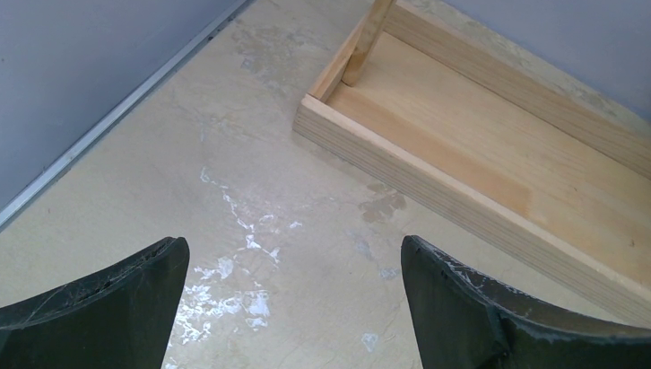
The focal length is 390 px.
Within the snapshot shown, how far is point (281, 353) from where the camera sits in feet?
1.128

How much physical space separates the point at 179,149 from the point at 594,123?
1.738 ft

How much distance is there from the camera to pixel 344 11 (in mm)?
556

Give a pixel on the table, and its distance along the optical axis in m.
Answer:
[224, 159], 0.412 m

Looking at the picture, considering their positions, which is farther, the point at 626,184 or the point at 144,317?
the point at 626,184

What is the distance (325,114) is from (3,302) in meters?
0.333

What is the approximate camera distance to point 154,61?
46.6 centimetres

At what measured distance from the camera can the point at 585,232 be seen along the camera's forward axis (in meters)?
0.478

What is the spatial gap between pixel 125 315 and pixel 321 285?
0.958 ft

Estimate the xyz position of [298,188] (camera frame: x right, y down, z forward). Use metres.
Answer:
(-0.030, 0.005, 0.416)

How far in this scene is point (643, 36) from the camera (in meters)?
0.538

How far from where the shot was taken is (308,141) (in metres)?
0.446

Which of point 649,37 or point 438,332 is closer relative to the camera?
point 438,332

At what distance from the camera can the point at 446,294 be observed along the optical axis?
0.334 ft

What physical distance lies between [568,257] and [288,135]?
324 mm

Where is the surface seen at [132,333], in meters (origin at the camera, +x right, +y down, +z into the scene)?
(-0.052, 0.040, 0.101)

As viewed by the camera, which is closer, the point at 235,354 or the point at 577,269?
the point at 235,354

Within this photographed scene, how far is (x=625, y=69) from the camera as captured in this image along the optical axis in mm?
580
